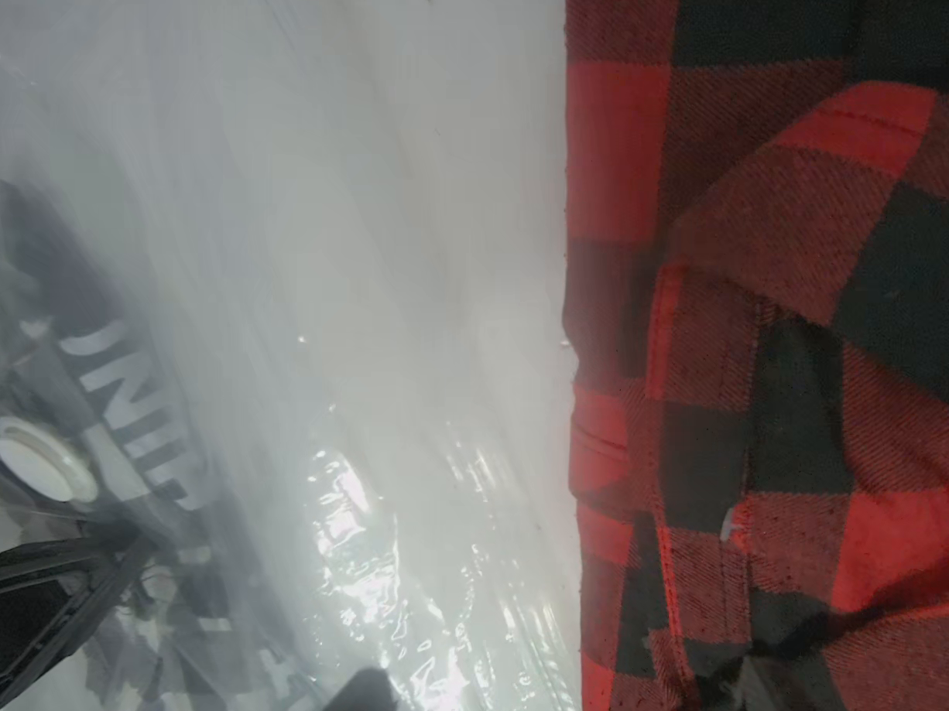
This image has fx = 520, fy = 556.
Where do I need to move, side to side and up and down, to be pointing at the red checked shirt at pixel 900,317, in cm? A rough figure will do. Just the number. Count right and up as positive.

[+8, +5]

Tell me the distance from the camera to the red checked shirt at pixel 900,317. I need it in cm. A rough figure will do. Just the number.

11

